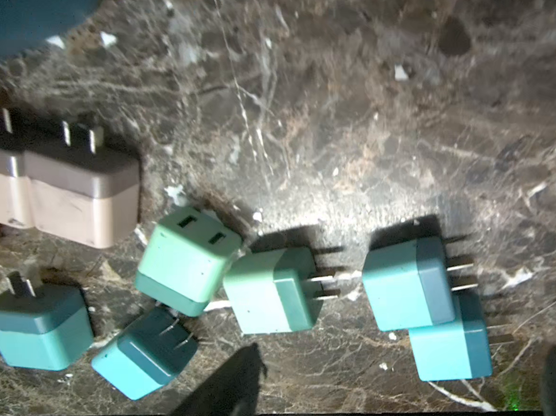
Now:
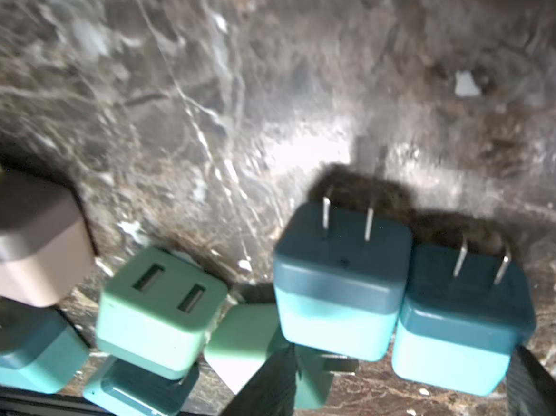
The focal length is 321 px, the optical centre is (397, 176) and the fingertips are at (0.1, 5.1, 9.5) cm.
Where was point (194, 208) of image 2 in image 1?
[228, 169]
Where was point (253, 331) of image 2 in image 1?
[262, 260]
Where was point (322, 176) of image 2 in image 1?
[319, 136]
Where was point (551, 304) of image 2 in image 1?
[470, 225]
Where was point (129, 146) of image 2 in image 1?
[192, 122]
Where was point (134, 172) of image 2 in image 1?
[190, 142]
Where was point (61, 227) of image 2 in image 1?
[129, 184]
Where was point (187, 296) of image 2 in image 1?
[214, 237]
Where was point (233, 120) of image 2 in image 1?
[266, 101]
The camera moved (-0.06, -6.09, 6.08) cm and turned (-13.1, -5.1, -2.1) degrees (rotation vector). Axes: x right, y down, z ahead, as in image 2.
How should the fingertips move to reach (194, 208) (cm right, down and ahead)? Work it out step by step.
Same point in image 1: (228, 169)
Lens distortion: small
Without the rotation = (228, 169) rotated by (13.1, 5.1, 2.1) degrees = (260, 90)
Shift in y = 90 − 208 = -118 px
Pixels from centre = 90 − 176 = -86 px
Depth = (focal length × move down − pixels from centre × move ahead) / shift = (321 × (-6.09) − (-86) × 6.08) / (-118) = (-1954.89 − (-522.88)) / (-118) = -1432.01 / (-118) = 12.1 cm
Right of the camera = (x − centre x) × depth / focal length = (194 − 397) × 12.1 / 321 = -7.7 cm
Down from the camera = (y − centre y) × depth / focal length = (208 − 176) × 12.1 / 321 = 1.2 cm
From the fingertips = (right, down, depth) − fingertips = (-7.7, 1.2, 12.1) − (0.1, 5.1, 9.5) = (-7.8, -3.9, 2.6) cm
Would the fingertips close on that exact spot? no
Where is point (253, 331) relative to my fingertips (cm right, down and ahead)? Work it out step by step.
Same point in image 1: (262, 260)
Lens distortion: small
Without the rotation = (262, 260) rotated by (13.1, 5.1, 2.1) degrees = (297, 179)
Shift in y = 179 − 331 = -152 px
Pixels from centre = 179 − 176 = 3 px
Depth = (focal length × move down − pixels from centre × move ahead) / shift = (321 × (-6.09) − 3 × 6.08) / (-152) = (-1954.89 − 18.24) / (-152) = -1973.13 / (-152) = 13.0 cm
Right of the camera ≈ -5.8 cm
Down from the camera ≈ 5.9 cm
From the fingertips = (right, down, depth) − fingertips = (-5.8, 5.9, 13.0) − (0.1, 5.1, 9.5) = (-5.9, 0.8, 3.5) cm
Would the fingertips close on that exact spot? no
